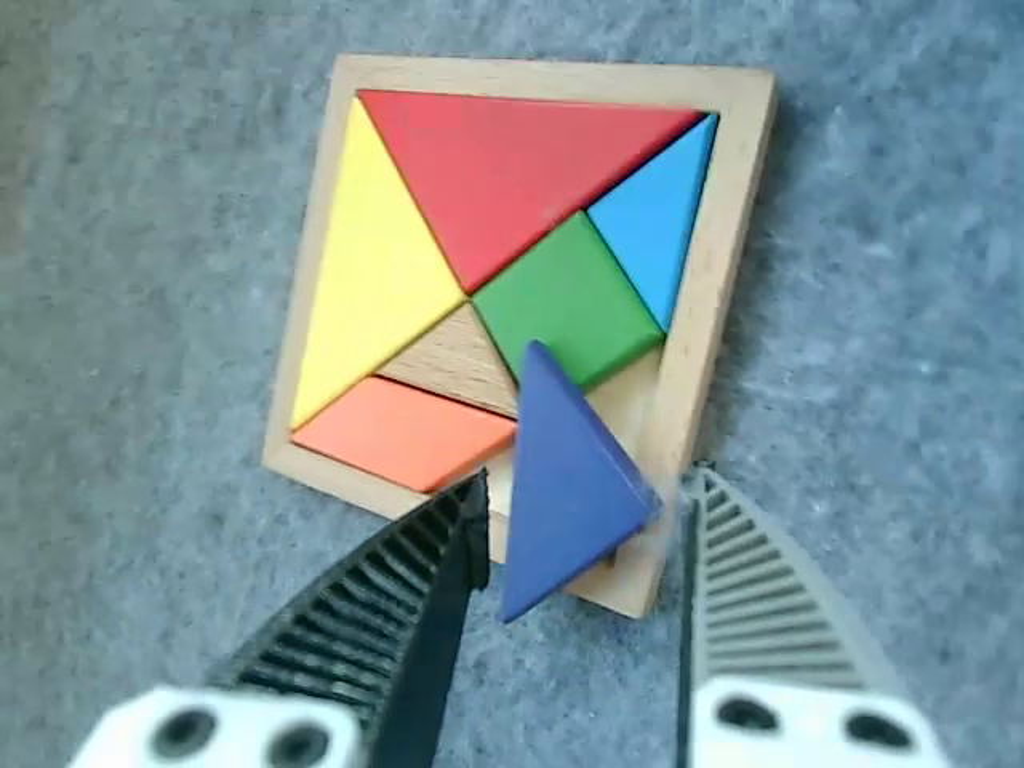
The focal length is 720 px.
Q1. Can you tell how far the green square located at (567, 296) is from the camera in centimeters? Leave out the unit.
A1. 16.8

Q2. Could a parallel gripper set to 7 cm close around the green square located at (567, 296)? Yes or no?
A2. Yes.

